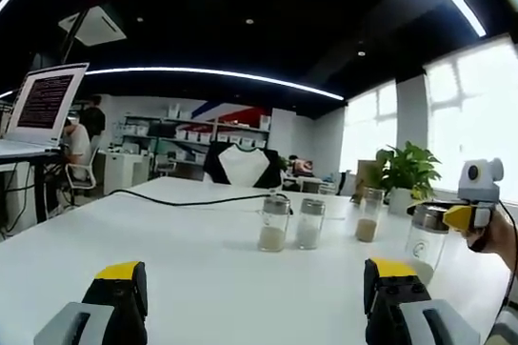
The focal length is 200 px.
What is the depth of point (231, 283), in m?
0.217
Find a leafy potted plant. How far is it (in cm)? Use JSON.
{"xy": [406, 170], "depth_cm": 76.1}
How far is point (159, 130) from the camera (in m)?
3.484
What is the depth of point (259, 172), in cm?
122.1
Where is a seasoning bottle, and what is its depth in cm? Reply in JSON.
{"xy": [371, 203], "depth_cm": 39.3}
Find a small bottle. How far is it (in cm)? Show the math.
Pixel: (276, 206)
Endpoints: (271, 251), (277, 196)
Apparent size = sqrt((277 - 271)^2 + (251 - 196)^2) = 55 px
True size: about 9.4 cm
Distance = focal length * true size / apparent size = 200 * 9.4 / 55 = 34.2 cm
